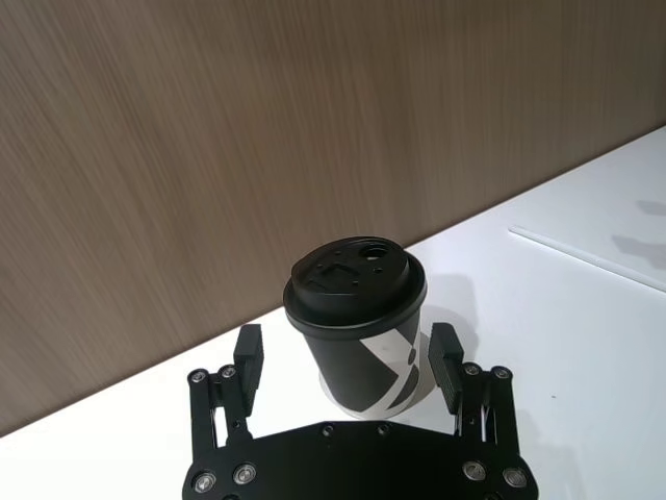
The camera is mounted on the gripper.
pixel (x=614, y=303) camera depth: 34 centimetres
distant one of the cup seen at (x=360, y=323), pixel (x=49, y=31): pixel (x=49, y=31)
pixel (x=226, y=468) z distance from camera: 10 centimetres
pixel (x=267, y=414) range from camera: 31 centimetres
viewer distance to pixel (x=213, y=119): 32 centimetres
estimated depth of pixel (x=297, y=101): 34 centimetres
